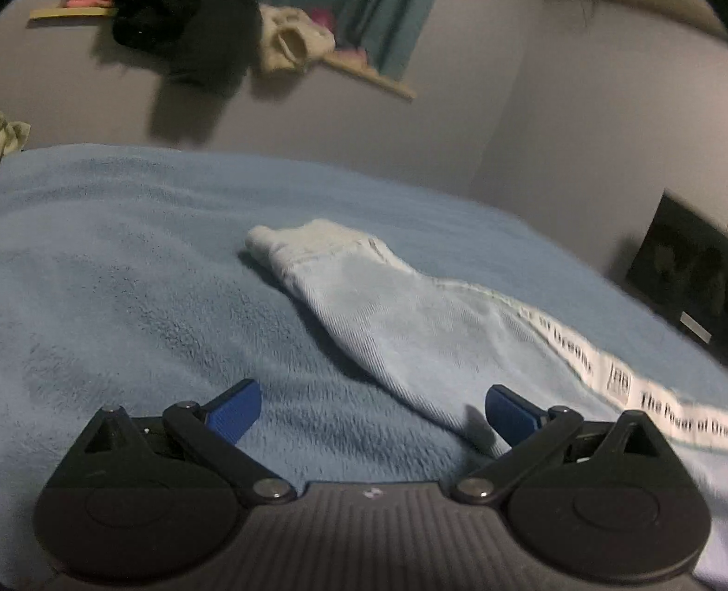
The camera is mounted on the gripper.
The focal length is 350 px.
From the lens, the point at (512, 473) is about 0.2 ft away.
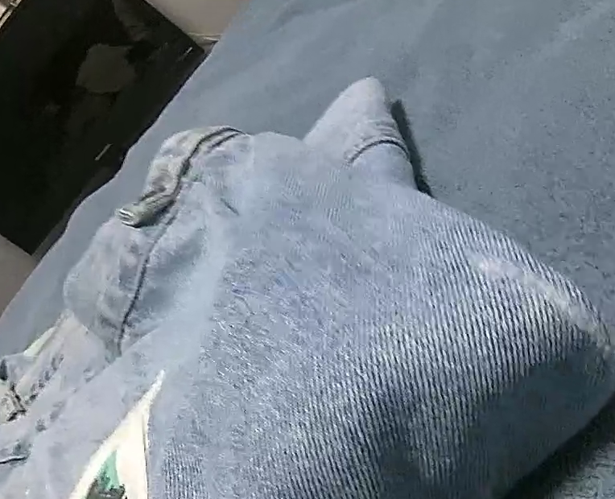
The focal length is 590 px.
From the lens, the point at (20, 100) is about 4.9 ft away.
